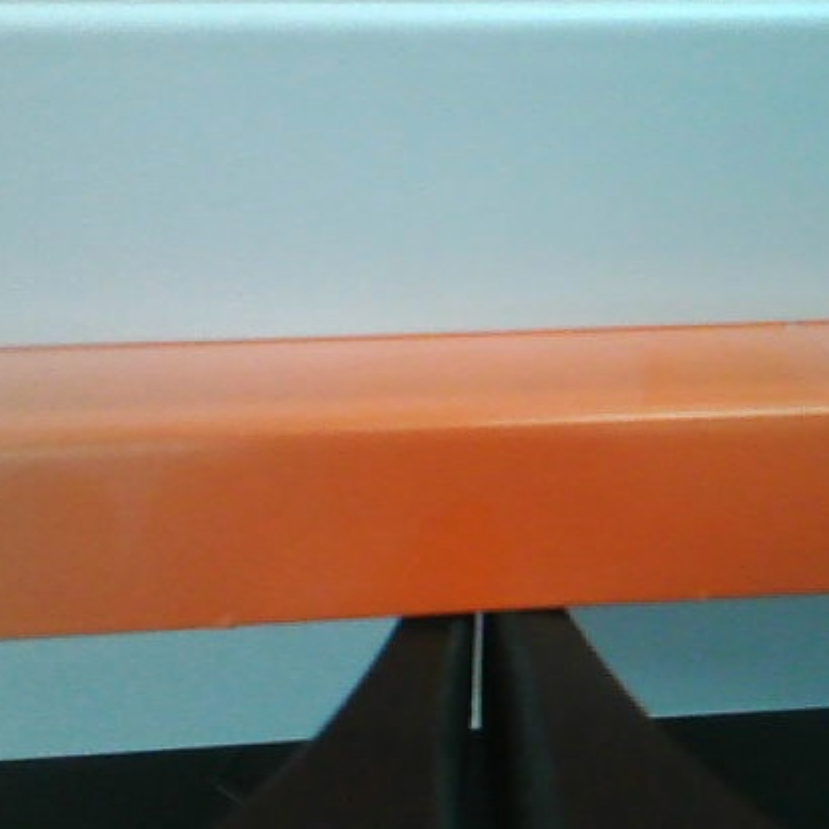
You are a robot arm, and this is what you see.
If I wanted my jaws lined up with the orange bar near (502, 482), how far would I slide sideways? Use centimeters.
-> Right by 0.2 centimeters.
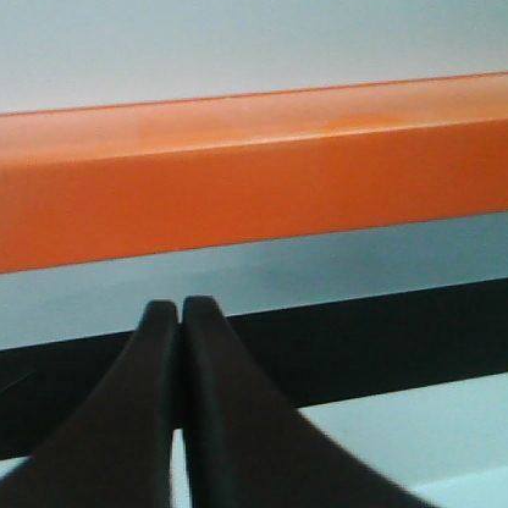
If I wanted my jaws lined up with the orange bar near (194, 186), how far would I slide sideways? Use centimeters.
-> Right by 0.3 centimeters.
